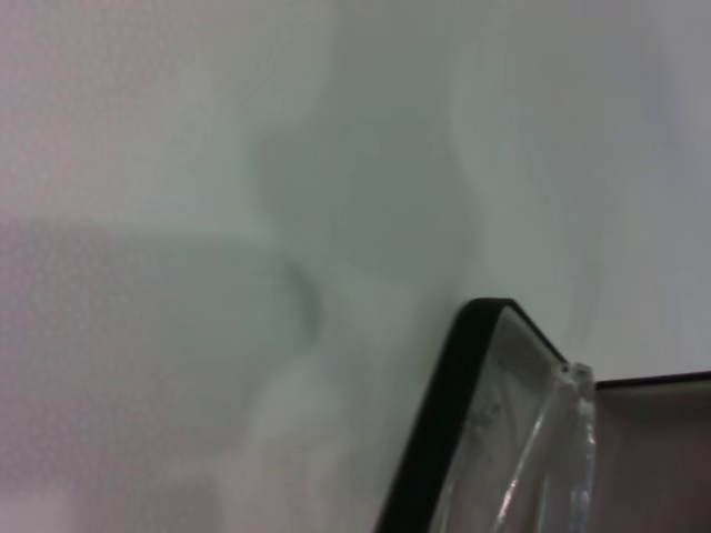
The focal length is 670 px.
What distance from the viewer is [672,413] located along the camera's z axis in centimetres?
20.4

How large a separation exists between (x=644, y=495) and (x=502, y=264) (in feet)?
0.270

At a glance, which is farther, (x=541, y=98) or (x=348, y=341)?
(x=541, y=98)

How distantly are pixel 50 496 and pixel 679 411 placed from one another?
0.171m

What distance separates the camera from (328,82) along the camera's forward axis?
0.531ft

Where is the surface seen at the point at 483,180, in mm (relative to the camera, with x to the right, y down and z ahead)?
(39, -28, 217)

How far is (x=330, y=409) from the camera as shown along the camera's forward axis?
0.550 ft

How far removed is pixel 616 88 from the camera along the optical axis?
29.1 cm

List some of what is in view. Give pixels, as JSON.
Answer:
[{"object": "clear glasses", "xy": [528, 444]}]

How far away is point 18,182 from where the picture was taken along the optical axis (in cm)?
11.0

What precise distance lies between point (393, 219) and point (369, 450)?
6.2 centimetres

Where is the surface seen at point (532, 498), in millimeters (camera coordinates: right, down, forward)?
(55, 74, 219)

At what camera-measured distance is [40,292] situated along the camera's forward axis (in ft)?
0.372

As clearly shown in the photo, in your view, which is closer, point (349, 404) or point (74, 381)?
point (74, 381)

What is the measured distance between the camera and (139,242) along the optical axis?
127 millimetres

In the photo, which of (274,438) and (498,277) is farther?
(498,277)

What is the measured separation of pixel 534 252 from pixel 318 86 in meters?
0.117

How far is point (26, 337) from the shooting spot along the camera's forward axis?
11.2cm
